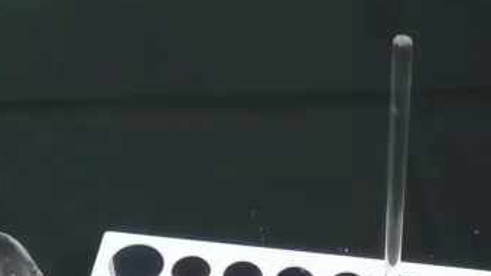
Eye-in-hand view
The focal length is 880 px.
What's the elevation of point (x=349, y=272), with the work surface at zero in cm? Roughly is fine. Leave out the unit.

9

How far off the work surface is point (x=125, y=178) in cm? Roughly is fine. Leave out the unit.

0

